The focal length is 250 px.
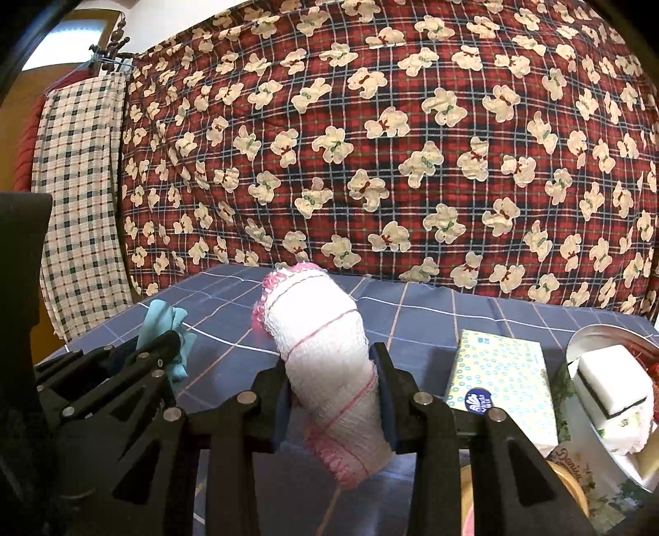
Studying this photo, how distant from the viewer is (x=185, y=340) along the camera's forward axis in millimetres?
170

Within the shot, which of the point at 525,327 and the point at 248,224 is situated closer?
the point at 525,327

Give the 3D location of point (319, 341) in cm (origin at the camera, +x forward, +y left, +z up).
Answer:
(9.1, 0.5, -2.1)

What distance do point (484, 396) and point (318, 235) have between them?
1.339ft

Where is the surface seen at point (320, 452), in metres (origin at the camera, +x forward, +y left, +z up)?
(0.087, 0.005, -0.069)

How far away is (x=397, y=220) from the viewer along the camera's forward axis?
0.426 m

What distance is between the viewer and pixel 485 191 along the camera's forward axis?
13.98 inches

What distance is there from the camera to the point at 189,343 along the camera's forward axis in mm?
173

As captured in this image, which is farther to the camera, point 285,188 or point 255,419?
point 285,188

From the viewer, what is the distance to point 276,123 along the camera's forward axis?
0.414 meters

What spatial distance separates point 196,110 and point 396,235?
1.870 feet

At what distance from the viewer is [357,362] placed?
0.094 meters

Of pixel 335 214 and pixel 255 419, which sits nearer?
pixel 255 419

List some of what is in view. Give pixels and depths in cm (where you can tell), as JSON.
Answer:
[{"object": "teal cloth", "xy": [165, 326], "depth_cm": 14.8}, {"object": "metal bowl", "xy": [593, 334]}, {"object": "tissue box", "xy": [501, 379], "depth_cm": 15.2}, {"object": "round tin", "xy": [599, 461]}]

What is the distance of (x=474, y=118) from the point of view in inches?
11.98

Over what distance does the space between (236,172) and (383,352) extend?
20.23 inches

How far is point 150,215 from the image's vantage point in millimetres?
643

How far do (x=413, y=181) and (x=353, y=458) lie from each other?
40.8cm
